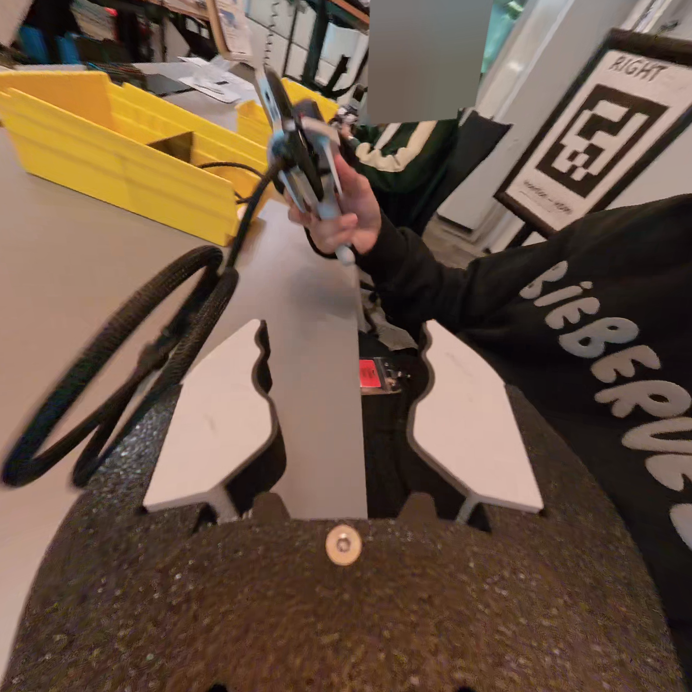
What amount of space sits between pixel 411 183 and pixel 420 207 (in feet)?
0.510

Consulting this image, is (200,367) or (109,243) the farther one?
(109,243)

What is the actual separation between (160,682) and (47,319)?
35.2 cm

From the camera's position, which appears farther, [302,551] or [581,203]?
[581,203]

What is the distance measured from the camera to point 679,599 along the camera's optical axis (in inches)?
6.89

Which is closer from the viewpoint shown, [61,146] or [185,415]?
[185,415]

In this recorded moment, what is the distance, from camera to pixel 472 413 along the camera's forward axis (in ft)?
0.259

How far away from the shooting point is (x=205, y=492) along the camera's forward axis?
0.198 feet

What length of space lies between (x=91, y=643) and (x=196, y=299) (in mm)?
121

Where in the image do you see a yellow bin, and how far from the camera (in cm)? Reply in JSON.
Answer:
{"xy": [112, 150], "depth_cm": 36.0}

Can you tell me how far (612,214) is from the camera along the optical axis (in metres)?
0.324

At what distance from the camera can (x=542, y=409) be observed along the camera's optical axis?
0.299m

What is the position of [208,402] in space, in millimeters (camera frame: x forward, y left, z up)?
(82, 39, -16)

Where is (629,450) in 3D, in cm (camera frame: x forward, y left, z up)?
(22.7, -22.1, -8.2)

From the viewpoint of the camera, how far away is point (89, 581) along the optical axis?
0.048 metres

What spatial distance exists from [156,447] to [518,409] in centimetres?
9.4

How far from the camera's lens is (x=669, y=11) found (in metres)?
2.358

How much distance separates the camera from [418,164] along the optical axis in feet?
3.082
